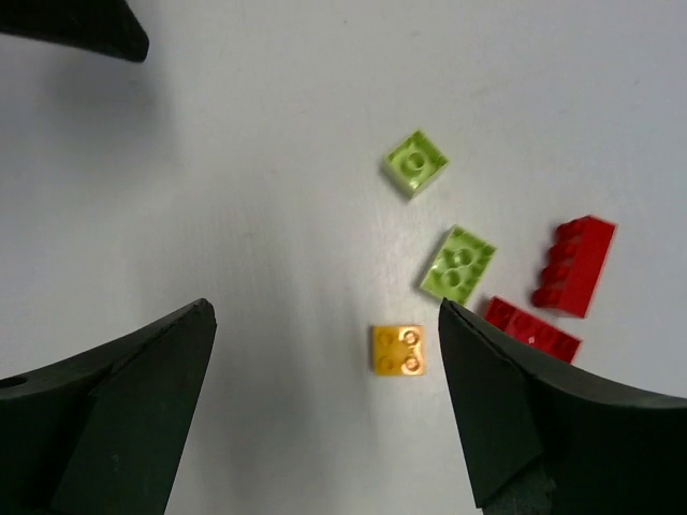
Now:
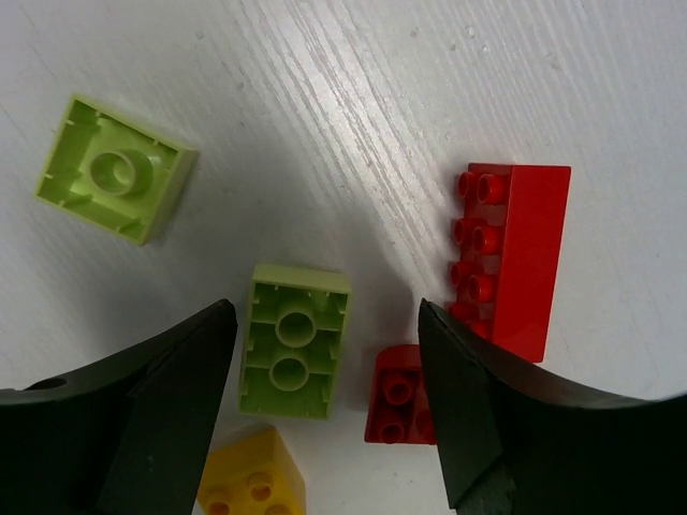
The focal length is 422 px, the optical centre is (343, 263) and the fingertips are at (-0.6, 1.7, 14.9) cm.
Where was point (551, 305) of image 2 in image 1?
[593, 291]
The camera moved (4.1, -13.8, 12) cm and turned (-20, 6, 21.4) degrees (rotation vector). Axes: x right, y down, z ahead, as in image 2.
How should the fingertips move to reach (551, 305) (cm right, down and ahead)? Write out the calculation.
In image 1: (593, 291)
Lens distortion: small
Corrected for the turn = (593, 291) rotated by (20, -6, -21.4) degrees = (519, 57)
Parallax in y = 57 − 305 = -248 px
Pixels from centre = 57 − 263 = -206 px
Depth = (focal length × move down − pixels from centre × move ahead) ÷ parallax = (422 × (-13.8) − (-206) × 12) ÷ (-248) = (-5823.6 − (-2472)) ÷ (-248) = -3351.6 ÷ (-248) = 13.5 cm
Right of the camera = (x − centre x) × depth ÷ focal length = (551 − 343) × 13.5 ÷ 422 = 6.7 cm
Down from the camera = (y − centre y) × depth ÷ focal length = (305 − 263) × 13.5 ÷ 422 = 1.3 cm
Offset = (right, down, depth) − fingertips = (6.7, 1.3, 13.5) − (-0.6, 1.7, 14.9) = (7.3, -0.4, -1.4) cm
Between the fingers? no
